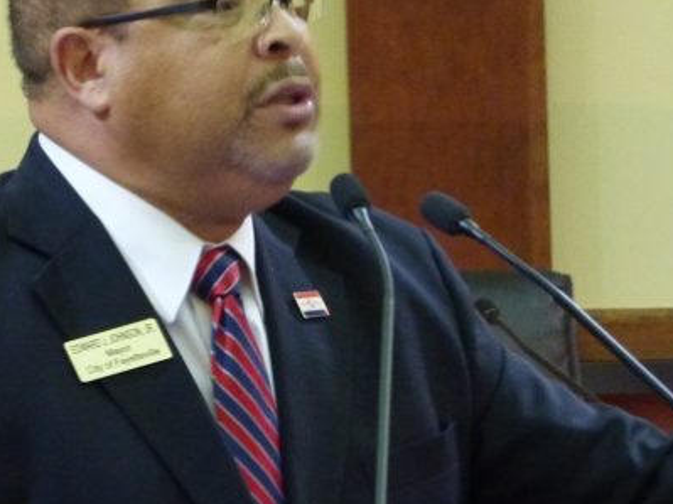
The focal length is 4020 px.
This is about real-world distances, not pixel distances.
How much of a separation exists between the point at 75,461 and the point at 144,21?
0.56 metres

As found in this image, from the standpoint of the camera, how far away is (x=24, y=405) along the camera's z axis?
3606 millimetres

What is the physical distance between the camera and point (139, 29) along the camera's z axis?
13.0ft

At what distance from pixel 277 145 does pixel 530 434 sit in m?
0.47

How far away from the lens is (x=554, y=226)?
8432 millimetres

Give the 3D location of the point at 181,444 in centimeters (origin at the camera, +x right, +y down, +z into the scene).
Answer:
(-14, 17, 363)

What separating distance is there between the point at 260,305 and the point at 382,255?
34 cm

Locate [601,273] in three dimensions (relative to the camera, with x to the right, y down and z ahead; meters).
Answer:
(0.56, 0.05, 8.47)

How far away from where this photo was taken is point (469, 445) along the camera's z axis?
4139 millimetres

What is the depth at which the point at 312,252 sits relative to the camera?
425cm

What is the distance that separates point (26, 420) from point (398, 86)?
4.60 metres

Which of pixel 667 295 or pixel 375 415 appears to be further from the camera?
pixel 667 295

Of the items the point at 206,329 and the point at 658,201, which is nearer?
the point at 206,329

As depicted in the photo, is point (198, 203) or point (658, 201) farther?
point (658, 201)

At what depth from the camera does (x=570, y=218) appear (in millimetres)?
8456

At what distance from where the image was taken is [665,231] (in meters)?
8.47

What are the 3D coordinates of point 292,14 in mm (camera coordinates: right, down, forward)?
(-43, -235, 3976)

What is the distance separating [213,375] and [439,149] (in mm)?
4376

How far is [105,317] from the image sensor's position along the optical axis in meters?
3.76

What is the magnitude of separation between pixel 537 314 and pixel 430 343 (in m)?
2.74

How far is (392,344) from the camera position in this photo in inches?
152
